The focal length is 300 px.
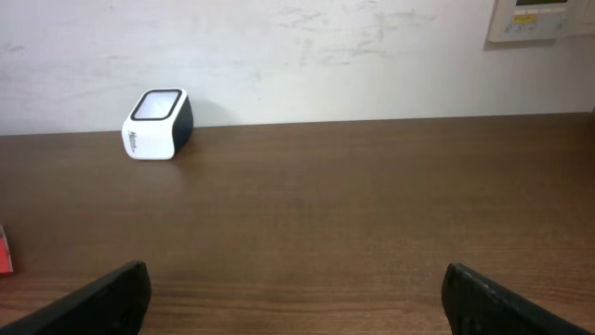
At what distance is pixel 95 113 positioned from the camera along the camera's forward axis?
627 millimetres

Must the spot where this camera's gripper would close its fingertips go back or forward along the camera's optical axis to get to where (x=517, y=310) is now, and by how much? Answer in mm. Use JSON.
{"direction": "back", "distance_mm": 31}

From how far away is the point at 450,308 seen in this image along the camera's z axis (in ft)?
0.29

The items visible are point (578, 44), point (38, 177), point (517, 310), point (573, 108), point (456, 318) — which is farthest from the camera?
point (573, 108)

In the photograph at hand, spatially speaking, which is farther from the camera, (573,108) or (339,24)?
(573,108)

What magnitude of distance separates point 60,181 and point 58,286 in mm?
240

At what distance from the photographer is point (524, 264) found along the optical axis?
0.951ft

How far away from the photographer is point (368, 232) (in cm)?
34.1

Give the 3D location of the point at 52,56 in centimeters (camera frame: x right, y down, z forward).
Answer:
(-46.0, -20.9, 56.7)

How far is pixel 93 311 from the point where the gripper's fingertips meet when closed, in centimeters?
5.3

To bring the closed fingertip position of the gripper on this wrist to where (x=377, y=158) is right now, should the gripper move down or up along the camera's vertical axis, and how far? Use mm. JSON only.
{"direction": "up", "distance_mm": 47}

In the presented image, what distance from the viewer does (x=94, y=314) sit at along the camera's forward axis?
71 mm

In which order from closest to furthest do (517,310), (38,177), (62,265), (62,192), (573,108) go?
(517,310)
(62,265)
(62,192)
(38,177)
(573,108)

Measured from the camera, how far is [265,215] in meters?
0.38

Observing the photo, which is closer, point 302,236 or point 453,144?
point 302,236

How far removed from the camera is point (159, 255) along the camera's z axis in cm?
32.7

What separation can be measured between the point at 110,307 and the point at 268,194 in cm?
33.8

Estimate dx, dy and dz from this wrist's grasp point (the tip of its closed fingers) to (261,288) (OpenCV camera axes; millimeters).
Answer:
(-31, 80, 188)

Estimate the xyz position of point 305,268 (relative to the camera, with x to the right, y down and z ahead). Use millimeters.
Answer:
(11, 102, 301)

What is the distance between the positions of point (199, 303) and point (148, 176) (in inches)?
10.59

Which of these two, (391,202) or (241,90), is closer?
(391,202)

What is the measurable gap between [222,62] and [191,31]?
75mm

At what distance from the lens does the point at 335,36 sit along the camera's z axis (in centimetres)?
53.4

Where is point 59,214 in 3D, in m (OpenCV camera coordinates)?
(-0.315, 0.064, 0.399)

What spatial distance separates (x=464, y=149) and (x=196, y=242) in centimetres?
43.3

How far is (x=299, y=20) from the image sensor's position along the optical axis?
52.2cm

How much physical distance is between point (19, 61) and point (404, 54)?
728 mm
